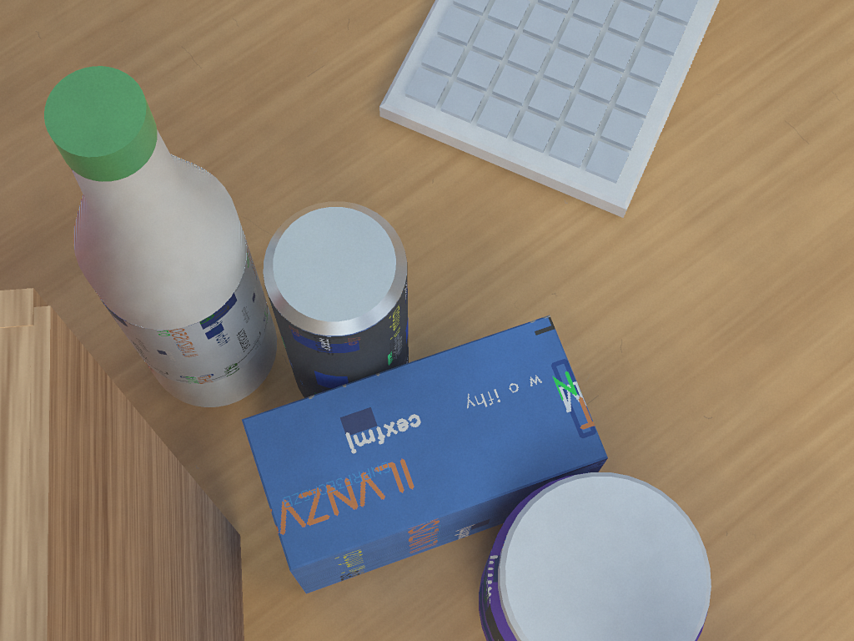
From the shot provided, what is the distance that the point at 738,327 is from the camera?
0.60 m

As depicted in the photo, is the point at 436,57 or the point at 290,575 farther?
the point at 436,57

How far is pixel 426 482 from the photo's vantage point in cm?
49.4

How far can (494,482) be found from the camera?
494 millimetres

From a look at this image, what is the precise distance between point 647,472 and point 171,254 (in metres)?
0.25

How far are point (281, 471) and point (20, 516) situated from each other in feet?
0.79

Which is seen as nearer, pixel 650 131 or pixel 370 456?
pixel 370 456

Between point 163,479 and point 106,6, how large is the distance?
347mm

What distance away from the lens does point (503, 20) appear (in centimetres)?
63.0

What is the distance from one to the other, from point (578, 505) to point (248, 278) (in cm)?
15.3

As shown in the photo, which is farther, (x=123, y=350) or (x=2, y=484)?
(x=123, y=350)

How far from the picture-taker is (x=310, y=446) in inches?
19.62

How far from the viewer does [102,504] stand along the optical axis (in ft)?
1.00

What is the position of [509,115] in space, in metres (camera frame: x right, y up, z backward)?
(0.040, 0.099, -0.614)

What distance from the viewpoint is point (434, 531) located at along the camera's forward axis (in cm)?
51.8

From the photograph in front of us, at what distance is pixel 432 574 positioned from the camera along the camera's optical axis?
56.1 cm

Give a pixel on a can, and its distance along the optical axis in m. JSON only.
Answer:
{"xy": [339, 294], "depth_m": 0.460}

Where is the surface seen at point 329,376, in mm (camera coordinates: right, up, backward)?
(-39, -22, -510)
